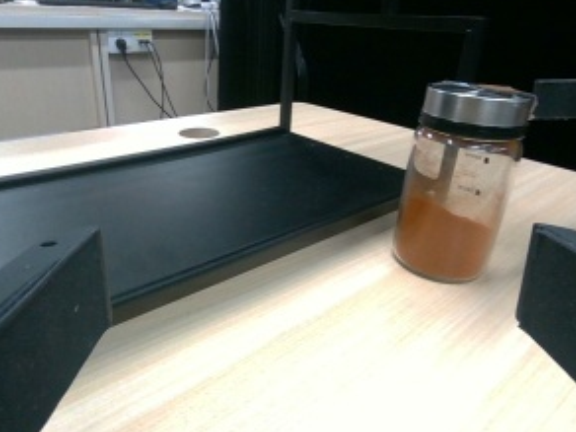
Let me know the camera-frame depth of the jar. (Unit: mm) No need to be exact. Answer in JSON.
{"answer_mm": 229}
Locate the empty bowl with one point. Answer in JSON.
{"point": null}
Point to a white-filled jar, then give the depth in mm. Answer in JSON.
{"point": null, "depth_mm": null}
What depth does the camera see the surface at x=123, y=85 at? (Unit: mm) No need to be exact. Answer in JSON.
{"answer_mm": 1594}
